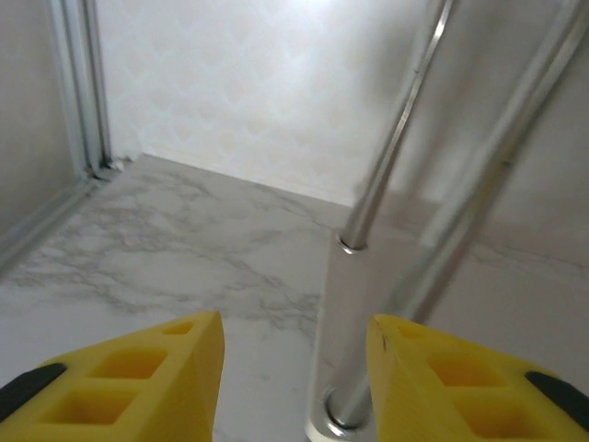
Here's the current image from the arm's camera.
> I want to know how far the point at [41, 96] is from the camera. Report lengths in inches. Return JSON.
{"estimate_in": 16.1}
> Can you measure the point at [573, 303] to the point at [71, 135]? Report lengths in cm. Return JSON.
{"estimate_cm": 59.3}
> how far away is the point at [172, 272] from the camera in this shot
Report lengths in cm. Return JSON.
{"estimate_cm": 35.6}
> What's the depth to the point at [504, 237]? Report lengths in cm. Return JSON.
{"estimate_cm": 50.5}
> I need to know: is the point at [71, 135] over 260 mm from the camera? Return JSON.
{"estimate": true}
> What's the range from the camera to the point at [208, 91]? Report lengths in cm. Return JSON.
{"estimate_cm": 44.5}
